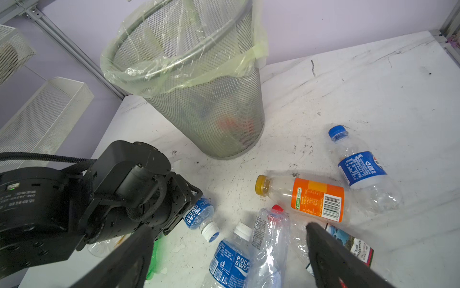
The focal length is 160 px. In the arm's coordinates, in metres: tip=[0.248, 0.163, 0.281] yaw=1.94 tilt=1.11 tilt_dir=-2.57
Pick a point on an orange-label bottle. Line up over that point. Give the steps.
Orange-label bottle: at (317, 198)
Going straight down, the gripper lands at: (273, 247)
Offset right in the picture ≈ 0.080 m
Offset up in the picture ≈ 0.063 m
Picture right, in the arm's axes = (cos(yaw), sin(yaw)) = (cos(1.94), sin(1.94)) = (-0.361, 0.933)
Picture up, in the arm's axes = (-sin(yaw), cos(yaw)) = (-0.933, -0.361)
Move = offset right × picture right + offset up × picture up = 0.080 × (-0.361, 0.933) + 0.063 × (-0.933, -0.361) = (-0.088, 0.052) m
Target = tip + move = (0.248, 0.163) + (-0.088, 0.052) = (0.160, 0.215) m
Length of the move = √((-0.088)² + 0.052²) = 0.102 m
Lined up before the move (within 0.02 m)? 0.102 ≥ 0.02, so no
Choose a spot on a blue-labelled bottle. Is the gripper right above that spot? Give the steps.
Blue-labelled bottle: at (229, 266)
Going straight down, the gripper lands at: (273, 247)
Offset right in the picture ≈ -0.075 m
Offset up in the picture ≈ -0.022 m
Picture right, in the arm's axes = (cos(yaw), sin(yaw)) = (cos(1.94), sin(1.94)) = (-0.361, 0.933)
Picture up, in the arm's axes = (-sin(yaw), cos(yaw)) = (-0.933, -0.361)
Move = offset right × picture right + offset up × picture up = -0.075 × (-0.361, 0.933) + (-0.022) × (-0.933, -0.361) = (0.048, -0.062) m
Target = tip + move = (0.248, 0.163) + (0.048, -0.062) = (0.296, 0.101) m
Length of the move = √(0.048² + (-0.062)²) = 0.078 m
Lined up (within 0.02 m)? 0.078 ≥ 0.02, so no
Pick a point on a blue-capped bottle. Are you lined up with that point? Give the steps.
Blue-capped bottle: at (377, 194)
Going straight down, the gripper lands at: (273, 247)
Offset right in the picture ≈ 0.166 m
Offset up in the picture ≈ 0.062 m
Picture right, in the arm's axes = (cos(yaw), sin(yaw)) = (cos(1.94), sin(1.94)) = (-0.361, 0.933)
Picture up, in the arm's axes = (-sin(yaw), cos(yaw)) = (-0.933, -0.361)
Move = offset right × picture right + offset up × picture up = 0.166 × (-0.361, 0.933) + 0.062 × (-0.933, -0.361) = (-0.118, 0.132) m
Target = tip + move = (0.248, 0.163) + (-0.118, 0.132) = (0.130, 0.295) m
Length of the move = √((-0.118)² + 0.132²) = 0.177 m
Lined up (within 0.02 m)? 0.177 ≥ 0.02, so no
